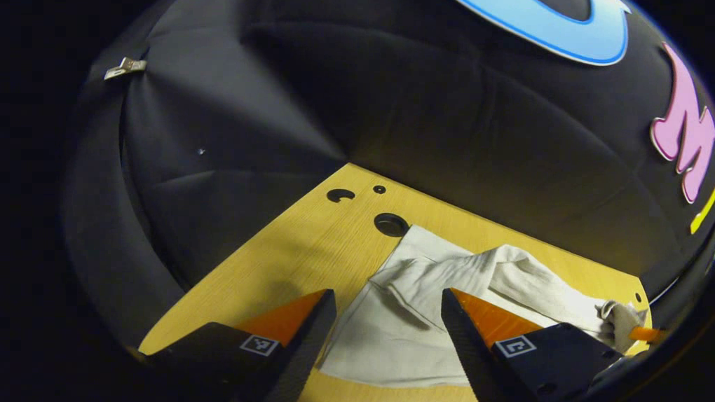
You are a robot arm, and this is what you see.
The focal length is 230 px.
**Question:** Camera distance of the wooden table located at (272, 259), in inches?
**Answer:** 9.5 in.

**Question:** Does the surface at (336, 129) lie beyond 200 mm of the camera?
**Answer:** Yes.

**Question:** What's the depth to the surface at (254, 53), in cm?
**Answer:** 28.0 cm.

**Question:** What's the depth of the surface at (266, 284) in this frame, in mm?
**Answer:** 213 mm.

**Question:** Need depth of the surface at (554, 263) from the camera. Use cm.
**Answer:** 31.4 cm.

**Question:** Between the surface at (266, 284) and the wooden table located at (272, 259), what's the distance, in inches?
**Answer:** 1.5 in.

